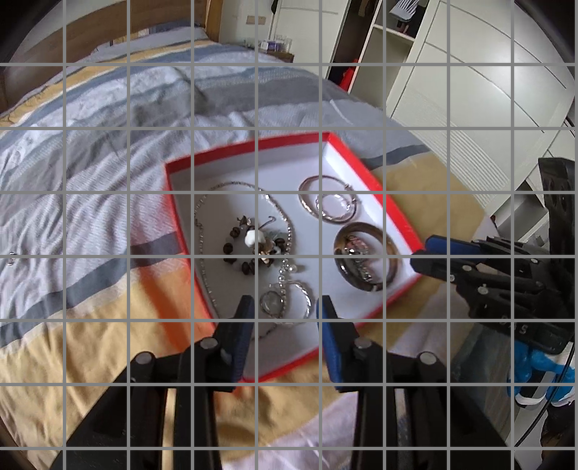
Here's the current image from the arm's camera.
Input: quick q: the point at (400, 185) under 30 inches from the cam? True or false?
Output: true
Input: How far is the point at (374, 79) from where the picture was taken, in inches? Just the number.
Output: 43.3
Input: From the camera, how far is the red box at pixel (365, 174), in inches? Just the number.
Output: 9.2
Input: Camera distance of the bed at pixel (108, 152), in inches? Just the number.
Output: 8.9
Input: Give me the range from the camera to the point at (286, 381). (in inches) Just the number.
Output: 5.7
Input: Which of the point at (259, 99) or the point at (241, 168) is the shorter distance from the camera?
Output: point at (241, 168)
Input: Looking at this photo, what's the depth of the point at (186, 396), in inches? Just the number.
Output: 1.9
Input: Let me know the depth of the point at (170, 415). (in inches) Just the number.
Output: 4.2
